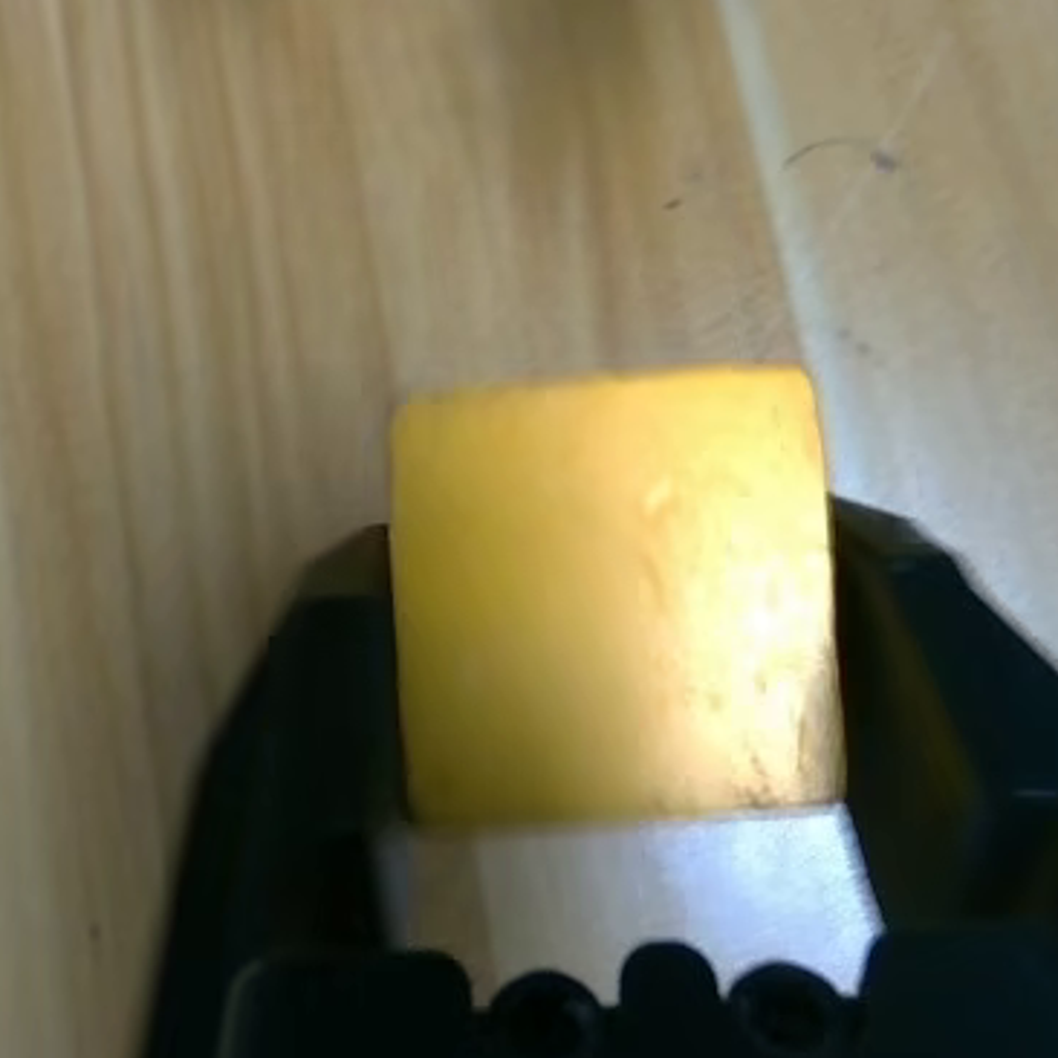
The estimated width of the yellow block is 3.9 cm.
